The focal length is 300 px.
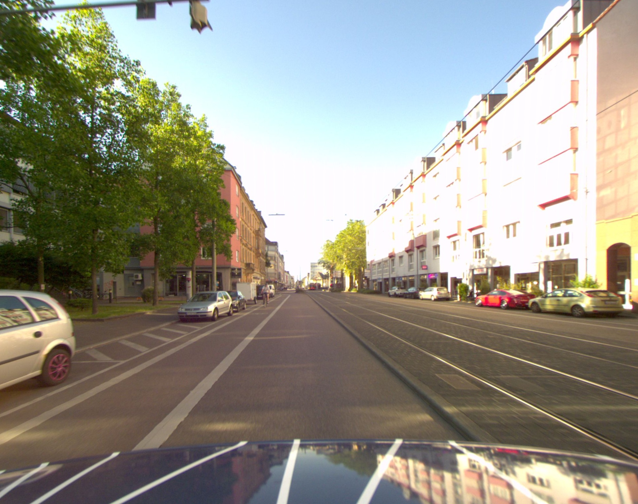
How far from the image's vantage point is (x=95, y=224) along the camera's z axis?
12678 millimetres

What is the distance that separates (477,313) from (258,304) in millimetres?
18359

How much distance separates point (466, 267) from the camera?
30622 mm

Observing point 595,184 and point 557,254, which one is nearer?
point 595,184

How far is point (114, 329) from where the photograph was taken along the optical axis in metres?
10.9

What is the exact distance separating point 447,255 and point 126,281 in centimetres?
3793

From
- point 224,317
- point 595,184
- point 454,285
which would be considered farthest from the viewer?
point 454,285

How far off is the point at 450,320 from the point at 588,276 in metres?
11.9

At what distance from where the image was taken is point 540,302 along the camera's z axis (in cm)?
1815

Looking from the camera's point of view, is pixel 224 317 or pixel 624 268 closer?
pixel 224 317

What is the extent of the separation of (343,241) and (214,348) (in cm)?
7001

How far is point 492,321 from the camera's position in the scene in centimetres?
1114

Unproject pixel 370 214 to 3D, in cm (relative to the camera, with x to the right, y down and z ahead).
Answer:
(1153, -835, 7326)

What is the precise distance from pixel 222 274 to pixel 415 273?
27459 millimetres

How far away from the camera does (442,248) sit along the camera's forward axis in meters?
36.0

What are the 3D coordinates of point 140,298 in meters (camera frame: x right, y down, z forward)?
(-18.36, 4.69, 29.20)

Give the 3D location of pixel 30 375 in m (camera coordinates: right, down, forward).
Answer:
(-4.34, 1.83, 4.02)

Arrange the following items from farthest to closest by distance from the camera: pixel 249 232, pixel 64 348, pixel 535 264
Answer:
pixel 249 232, pixel 535 264, pixel 64 348

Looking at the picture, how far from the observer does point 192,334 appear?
34.0 ft

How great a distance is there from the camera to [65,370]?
15.4ft

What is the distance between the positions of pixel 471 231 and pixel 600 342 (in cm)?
2444

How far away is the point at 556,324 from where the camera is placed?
1131cm
